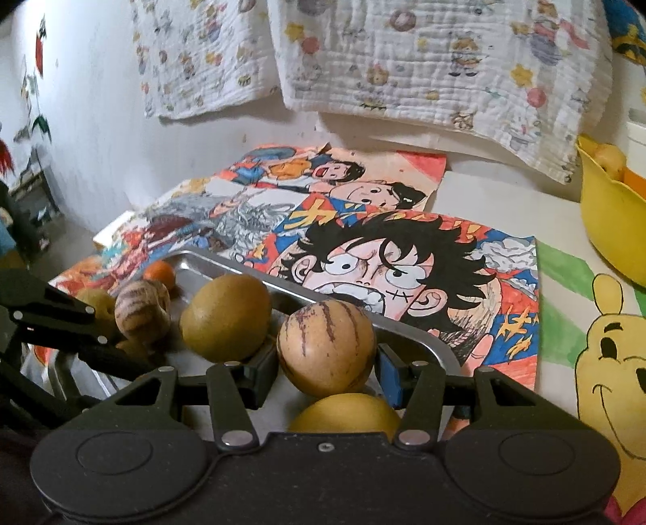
### What distance is the yellow fruit at pixel (343,412) from the camera at? Answer in cm. Answer in a sentence.
Along the camera's viewing axis, the yellow fruit at pixel (343,412) is 10.8 cm out.

### Looking at this photo, what's the depth of the spot at pixel (355,171)? Answer in cm. Answer in a sentence.
Measured from the camera, the spot at pixel (355,171) is 43.1 cm away.

### Pick the nearer of the spot at pixel (484,228) and the spot at pixel (498,383). Answer in a sentence.
In the comparison between the spot at pixel (484,228) and the spot at pixel (498,383), the closer to the camera is the spot at pixel (498,383).

### Is the spot at pixel (126,141) at less than 200 cm from the camera? Return a boolean.
True

### Tell me the distance from the viewpoint to the spot at pixel (282,25). Answer in cm. Answer in a sentence.
The spot at pixel (282,25) sits 30.5 cm from the camera.

### Along the viewing direction, how far away is the spot at pixel (572,178)? Answer in cm. Answer in a sentence.
Along the camera's viewing axis, the spot at pixel (572,178) is 28.9 cm out.

### What's the as-the-crow-flies distance from the spot at pixel (126,141) to the yellow fruit at pixel (343,412)? Answer in cm. Answer in a sentence.
From the spot at pixel (126,141) to the yellow fruit at pixel (343,412) it is 116.3 cm.

